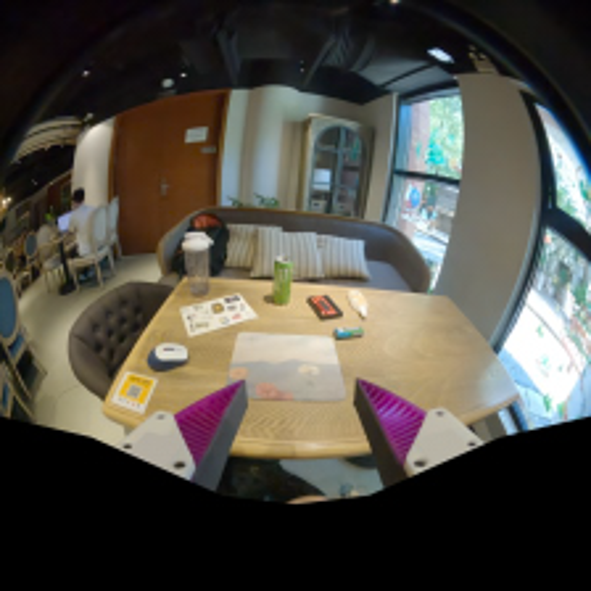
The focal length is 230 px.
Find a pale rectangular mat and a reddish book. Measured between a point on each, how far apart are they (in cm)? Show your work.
Pale rectangular mat: at (291, 365), depth ≈ 53.2 cm
Reddish book: at (323, 307), depth ≈ 74.1 cm
Difference across the image ≈ 16.1 cm
Depth difference = 74.1 - 53.2 = 20.9 cm
Straight-line distance = √(difference across the image² + depth difference²) = √(16.1² + 20.9²) = 26.4 cm
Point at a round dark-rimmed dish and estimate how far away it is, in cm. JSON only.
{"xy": [170, 354], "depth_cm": 47.3}
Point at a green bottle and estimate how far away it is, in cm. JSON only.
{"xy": [283, 278], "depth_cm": 71.3}
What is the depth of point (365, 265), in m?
1.53
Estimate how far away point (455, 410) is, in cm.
40.5
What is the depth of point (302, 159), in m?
2.57
